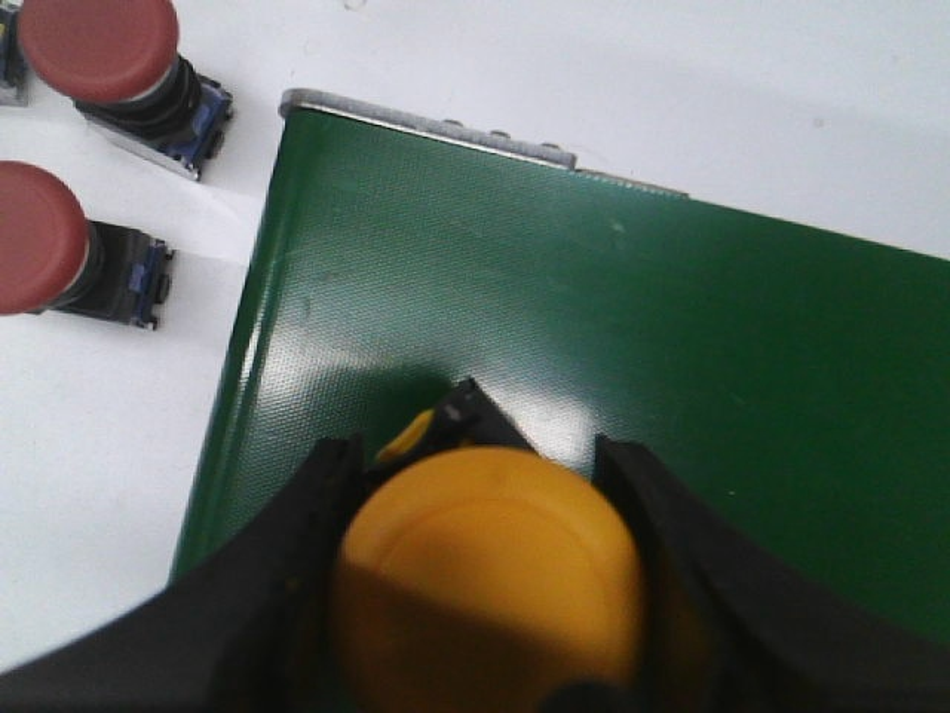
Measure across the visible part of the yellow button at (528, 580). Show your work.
True span ≈ 4.1 cm
Edges: (334, 580), (641, 580)
Apparent span = 641 - 334 = 307 px
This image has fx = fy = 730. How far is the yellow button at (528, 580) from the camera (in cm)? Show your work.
Distance from the camera = focal length * true span / apparent span = 730 * 4.1 / 307 = 9.7 cm
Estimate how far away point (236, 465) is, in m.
0.182
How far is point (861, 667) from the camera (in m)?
0.062
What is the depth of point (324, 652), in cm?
9.7
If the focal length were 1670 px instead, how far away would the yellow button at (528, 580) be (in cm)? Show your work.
Distance from the camera = focal length * true span / apparent span = 1670 * 4.1 / 307 = 22.3 cm
